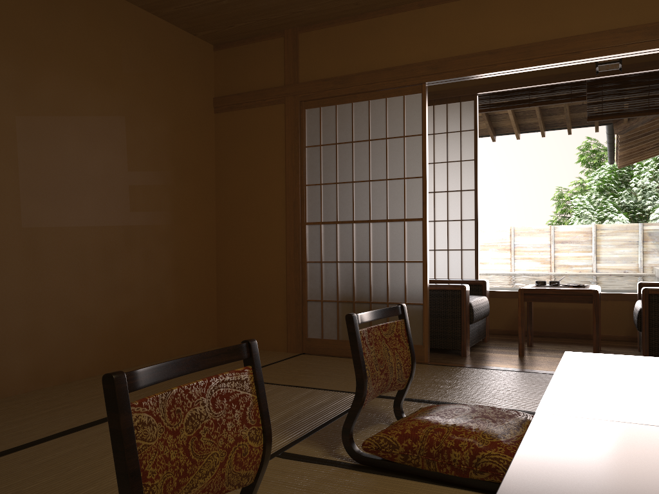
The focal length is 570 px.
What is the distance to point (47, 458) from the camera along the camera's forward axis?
2162 mm

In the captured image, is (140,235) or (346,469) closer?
(346,469)

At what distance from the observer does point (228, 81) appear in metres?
4.67

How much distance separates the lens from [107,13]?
12.2ft

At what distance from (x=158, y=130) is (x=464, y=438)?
3.22m

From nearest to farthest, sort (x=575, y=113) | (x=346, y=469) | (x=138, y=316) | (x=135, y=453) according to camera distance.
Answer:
(x=135, y=453), (x=346, y=469), (x=138, y=316), (x=575, y=113)

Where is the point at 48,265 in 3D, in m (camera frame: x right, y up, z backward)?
(-1.64, -0.04, -3.34)

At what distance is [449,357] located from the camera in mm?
4172

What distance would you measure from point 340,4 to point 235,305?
2418mm

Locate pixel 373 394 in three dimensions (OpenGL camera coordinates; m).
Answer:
(0.17, -0.53, -2.21)

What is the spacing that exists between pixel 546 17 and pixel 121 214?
119 inches

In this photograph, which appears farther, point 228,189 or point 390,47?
point 228,189

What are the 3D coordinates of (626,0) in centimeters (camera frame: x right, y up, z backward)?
(176, 153, -337)

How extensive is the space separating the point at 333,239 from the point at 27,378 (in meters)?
5.18

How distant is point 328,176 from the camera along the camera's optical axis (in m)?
8.20

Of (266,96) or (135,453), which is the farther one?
(266,96)

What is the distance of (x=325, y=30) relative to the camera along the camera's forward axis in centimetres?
427

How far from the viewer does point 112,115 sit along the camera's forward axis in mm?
3768

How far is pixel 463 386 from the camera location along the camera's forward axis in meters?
3.26

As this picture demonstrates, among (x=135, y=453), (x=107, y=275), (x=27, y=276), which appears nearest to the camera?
(x=135, y=453)

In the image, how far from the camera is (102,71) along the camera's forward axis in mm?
3692

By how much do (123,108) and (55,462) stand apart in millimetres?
2509

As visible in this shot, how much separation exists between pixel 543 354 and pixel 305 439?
2.56 m
